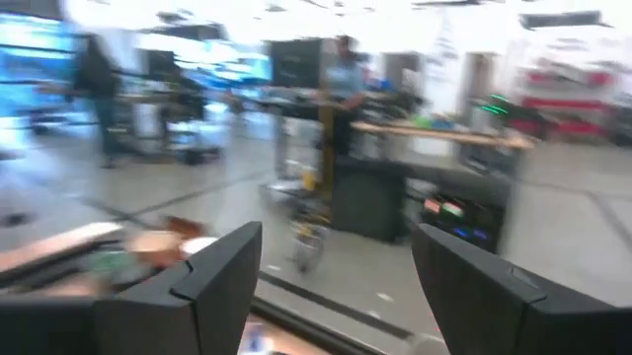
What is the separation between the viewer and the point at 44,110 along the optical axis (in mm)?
4510

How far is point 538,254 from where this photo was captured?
2315 millimetres

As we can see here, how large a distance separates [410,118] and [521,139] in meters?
0.96

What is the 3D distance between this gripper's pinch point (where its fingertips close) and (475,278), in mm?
46

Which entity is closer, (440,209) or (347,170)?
(440,209)

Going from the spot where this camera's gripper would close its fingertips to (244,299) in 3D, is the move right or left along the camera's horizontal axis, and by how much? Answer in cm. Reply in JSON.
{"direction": "left", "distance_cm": 3.0}

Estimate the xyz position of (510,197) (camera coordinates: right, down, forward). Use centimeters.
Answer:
(126.9, 11.9, 205.5)

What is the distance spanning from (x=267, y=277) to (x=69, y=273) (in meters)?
1.51

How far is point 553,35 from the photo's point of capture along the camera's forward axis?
13.703ft

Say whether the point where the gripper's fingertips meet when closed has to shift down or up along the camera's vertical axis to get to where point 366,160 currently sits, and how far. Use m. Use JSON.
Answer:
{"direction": "up", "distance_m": 0.167}

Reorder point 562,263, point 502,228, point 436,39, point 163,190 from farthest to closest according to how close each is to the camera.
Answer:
point 436,39, point 163,190, point 562,263, point 502,228

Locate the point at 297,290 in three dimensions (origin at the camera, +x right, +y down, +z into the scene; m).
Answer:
(-0.092, 0.642, 1.848)

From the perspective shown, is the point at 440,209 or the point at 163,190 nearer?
the point at 440,209

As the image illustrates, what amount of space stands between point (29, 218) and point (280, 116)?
2.34 m

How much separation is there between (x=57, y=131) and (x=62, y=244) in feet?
17.14

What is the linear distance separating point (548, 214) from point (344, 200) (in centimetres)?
206.0

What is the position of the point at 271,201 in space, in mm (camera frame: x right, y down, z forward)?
(-421, 221, 3170)

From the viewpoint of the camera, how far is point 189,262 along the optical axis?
74mm

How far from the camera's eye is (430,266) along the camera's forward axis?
92mm

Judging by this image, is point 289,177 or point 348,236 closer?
point 348,236

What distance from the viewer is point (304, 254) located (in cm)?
212.7

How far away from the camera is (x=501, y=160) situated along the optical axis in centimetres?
254.4

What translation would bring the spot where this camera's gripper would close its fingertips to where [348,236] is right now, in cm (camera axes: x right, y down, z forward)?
(26.0, 43.1, 242.2)

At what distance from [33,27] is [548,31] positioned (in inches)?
270.89

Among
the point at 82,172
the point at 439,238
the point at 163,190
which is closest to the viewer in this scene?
the point at 439,238

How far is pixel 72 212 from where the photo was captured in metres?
2.73

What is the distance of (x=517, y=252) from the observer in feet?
7.67
